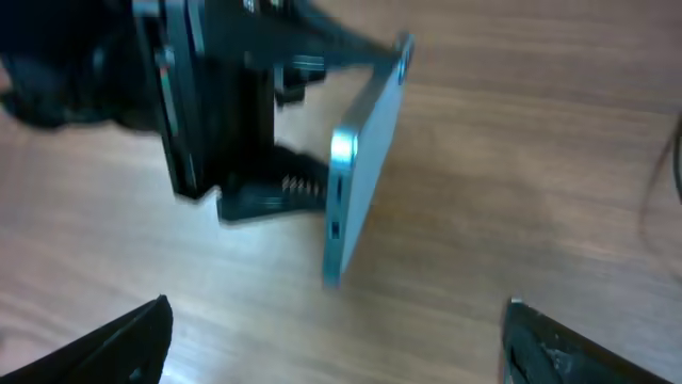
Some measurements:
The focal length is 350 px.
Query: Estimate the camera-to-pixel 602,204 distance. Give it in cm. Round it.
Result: I'd estimate 33 cm.
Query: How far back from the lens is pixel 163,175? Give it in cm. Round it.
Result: The depth is 43 cm.
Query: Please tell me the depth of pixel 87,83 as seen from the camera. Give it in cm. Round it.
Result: 17 cm from the camera.
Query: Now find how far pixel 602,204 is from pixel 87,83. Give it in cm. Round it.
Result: The distance is about 41 cm.
